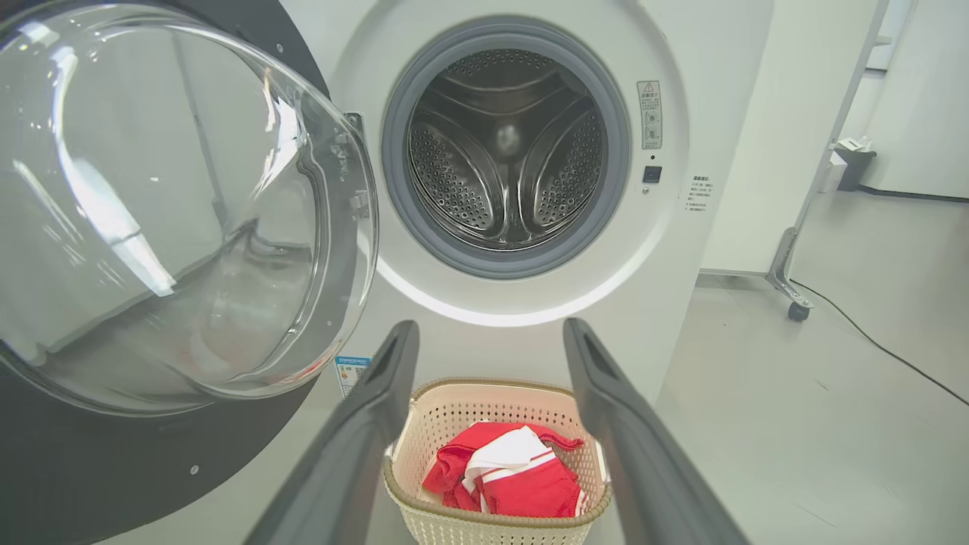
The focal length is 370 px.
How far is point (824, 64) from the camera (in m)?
0.888
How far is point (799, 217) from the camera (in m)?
1.073
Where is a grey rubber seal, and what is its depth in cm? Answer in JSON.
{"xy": [500, 32], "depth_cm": 42.9}
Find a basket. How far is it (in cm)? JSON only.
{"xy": [452, 403], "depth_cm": 61.1}
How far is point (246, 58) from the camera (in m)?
0.268
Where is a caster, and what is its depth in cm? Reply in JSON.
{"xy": [796, 311], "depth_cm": 103.2}
